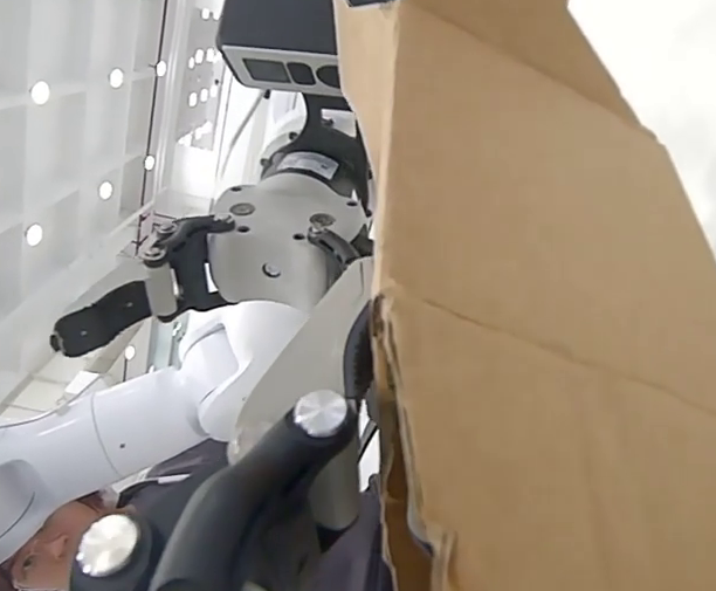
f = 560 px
Euclidean distance the spot at pixel x=232, y=240 to the cardboard located at x=565, y=365: 0.197 m.
camera-to-cardboard located at x=565, y=365 distance: 0.076 m.
proximity winner the spot at pixel x=232, y=240 vs the spot at pixel x=22, y=304: The spot at pixel x=232, y=240.
the spot at pixel x=133, y=263 depth estimate: 0.243 m.
distance from camera to the spot at pixel x=118, y=4: 6.239 m.
the spot at pixel x=696, y=88 camera distance: 0.350 m.
range to the spot at pixel x=152, y=394: 0.563 m.
camera range to the spot at pixel x=335, y=218: 0.257 m.
